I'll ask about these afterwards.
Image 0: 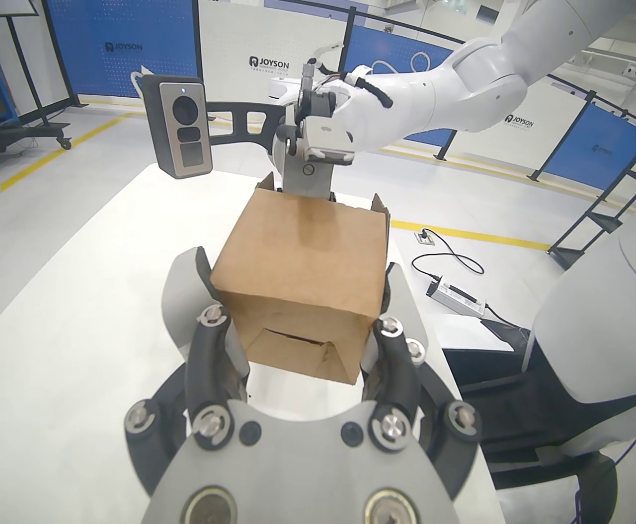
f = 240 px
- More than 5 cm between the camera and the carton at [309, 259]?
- Yep.
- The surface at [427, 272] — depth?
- 142 cm.
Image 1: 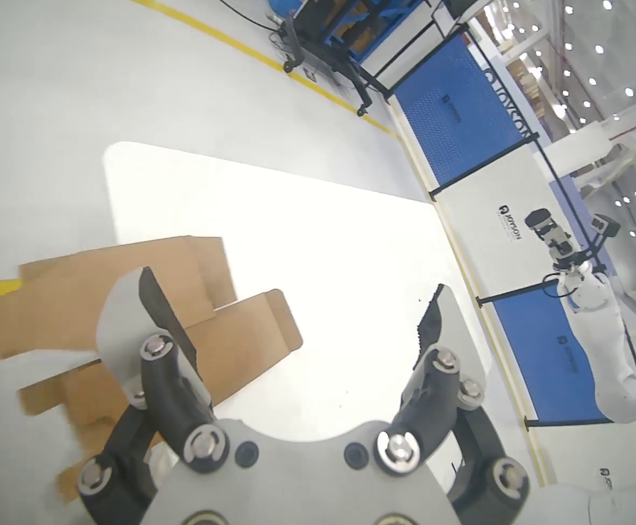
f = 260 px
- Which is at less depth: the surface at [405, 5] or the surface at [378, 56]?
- The surface at [405, 5].
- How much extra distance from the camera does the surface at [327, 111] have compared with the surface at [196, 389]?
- 206 cm.
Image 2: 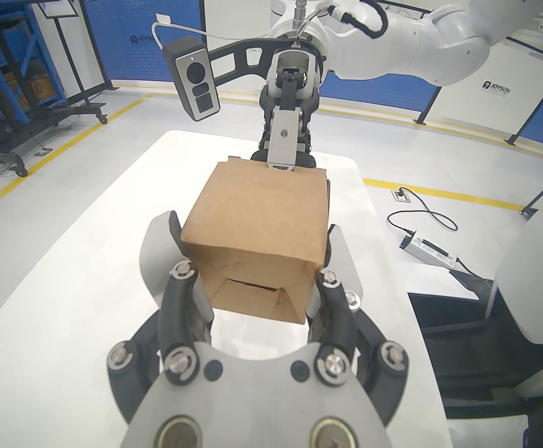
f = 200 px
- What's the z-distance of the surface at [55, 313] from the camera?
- 25 cm.
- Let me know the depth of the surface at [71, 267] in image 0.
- 33 cm.
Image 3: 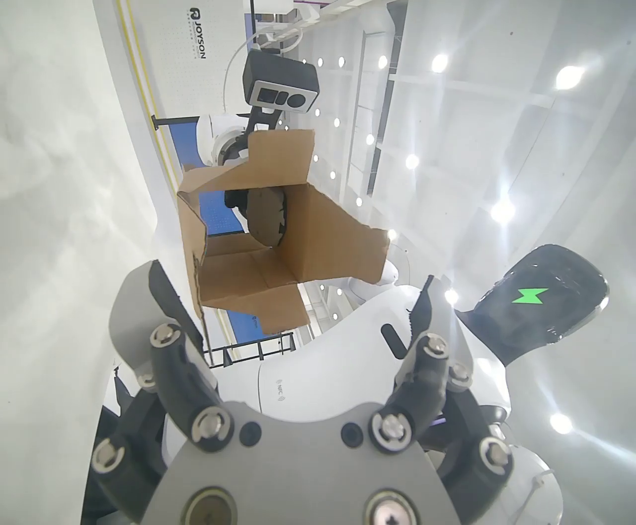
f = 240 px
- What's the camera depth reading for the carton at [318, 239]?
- 16 cm.
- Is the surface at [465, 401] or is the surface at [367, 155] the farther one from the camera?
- The surface at [367, 155].
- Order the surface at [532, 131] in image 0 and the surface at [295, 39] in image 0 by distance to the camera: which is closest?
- The surface at [295, 39] in image 0.
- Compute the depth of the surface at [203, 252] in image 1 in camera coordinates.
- 24 cm.
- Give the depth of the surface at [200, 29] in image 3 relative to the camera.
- 204 cm.
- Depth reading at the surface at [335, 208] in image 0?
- 14 cm.
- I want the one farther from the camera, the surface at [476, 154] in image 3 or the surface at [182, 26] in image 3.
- The surface at [476, 154] in image 3.
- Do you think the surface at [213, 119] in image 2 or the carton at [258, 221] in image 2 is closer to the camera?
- The carton at [258, 221] in image 2.
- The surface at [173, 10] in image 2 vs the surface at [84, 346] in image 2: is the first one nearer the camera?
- Nope.
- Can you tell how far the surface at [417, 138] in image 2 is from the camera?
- 227 cm.
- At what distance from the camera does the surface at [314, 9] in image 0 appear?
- 206 cm.
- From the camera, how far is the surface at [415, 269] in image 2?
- 67 cm.
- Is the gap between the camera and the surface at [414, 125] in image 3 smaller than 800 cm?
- Yep.
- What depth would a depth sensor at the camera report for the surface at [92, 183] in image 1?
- 75 cm.
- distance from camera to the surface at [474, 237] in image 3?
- 382 cm.
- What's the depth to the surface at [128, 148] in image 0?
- 193 cm.
